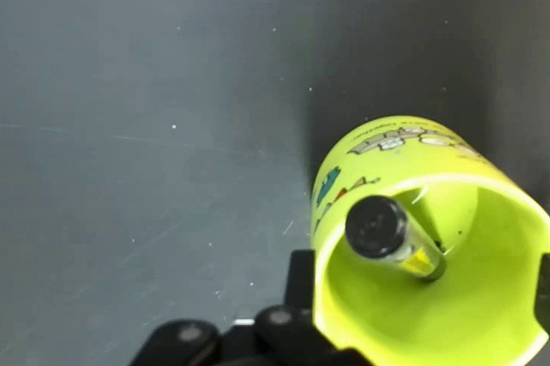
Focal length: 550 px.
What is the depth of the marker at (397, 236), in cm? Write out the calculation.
Physical size ~ 1.7 cm
Endpoints: (387, 264), (407, 211)
Size in the image = sqrt((407 - 387)**2 + (264 - 211)**2) = 57 px
Depth = focal length * physical size / size in the image = 550 * 1.7 / 57 = 16.4 cm
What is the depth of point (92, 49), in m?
0.245
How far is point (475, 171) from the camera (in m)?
0.174
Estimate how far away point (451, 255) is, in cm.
27.3
